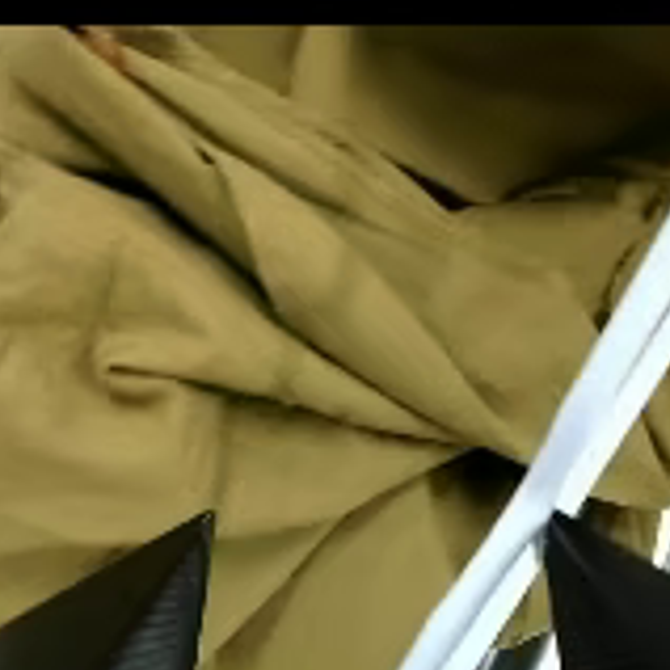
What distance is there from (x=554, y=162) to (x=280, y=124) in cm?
9.9

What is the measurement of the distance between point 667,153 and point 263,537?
7.07 inches

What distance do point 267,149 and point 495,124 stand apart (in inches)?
3.36

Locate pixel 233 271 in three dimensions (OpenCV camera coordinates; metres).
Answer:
(-0.027, -0.017, 0.270)

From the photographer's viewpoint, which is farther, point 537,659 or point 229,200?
point 537,659

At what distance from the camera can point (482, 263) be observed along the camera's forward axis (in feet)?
0.926

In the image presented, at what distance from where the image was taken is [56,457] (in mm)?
252

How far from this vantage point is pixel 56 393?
255 mm

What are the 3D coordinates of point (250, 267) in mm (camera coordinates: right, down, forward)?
(-22, -17, 265)

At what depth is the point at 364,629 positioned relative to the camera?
305 millimetres

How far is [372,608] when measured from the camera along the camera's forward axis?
30.5 centimetres

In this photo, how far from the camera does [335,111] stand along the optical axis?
0.302m

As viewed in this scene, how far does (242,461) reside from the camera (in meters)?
0.274

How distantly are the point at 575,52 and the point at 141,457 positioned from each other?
0.588 ft

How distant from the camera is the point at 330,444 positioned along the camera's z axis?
282 mm

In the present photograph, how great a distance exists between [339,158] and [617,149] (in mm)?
105

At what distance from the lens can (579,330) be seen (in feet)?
0.980

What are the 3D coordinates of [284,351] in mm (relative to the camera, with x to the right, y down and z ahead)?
(-13, 4, 266)

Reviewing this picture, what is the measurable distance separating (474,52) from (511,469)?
0.430 feet
